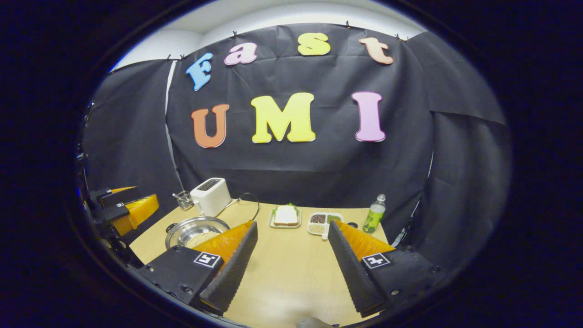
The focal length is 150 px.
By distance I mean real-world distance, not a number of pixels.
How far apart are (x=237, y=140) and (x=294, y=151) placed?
0.357 meters

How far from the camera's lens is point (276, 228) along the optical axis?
0.606 m

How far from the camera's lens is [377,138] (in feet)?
2.259

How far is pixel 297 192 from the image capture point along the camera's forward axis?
0.881m

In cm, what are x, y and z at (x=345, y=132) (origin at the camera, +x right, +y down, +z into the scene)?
(28.4, -21.0, 73.2)

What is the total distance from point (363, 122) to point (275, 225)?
73.3cm

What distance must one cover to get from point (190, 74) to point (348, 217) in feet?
5.277

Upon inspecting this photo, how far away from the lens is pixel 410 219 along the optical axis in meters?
0.767

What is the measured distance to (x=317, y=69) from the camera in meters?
0.674

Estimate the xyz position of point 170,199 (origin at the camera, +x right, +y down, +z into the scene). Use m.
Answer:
(-0.891, 0.267, 0.771)

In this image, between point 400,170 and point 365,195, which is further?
point 365,195

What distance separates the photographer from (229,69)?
0.715 metres

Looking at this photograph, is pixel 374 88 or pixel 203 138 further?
pixel 203 138

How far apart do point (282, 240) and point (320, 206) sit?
41.5 centimetres

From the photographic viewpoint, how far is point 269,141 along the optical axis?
0.832 metres

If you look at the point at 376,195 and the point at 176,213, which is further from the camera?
the point at 376,195

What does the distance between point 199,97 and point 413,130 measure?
143.4 centimetres

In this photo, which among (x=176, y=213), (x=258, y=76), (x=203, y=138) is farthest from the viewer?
(x=203, y=138)

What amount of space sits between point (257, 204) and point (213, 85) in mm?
956

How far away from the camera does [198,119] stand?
2.728 feet

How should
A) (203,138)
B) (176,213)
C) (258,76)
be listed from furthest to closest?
(203,138) > (258,76) > (176,213)

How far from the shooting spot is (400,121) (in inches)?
24.73

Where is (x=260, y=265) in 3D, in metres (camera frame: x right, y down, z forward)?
(-0.113, 0.393, 0.401)
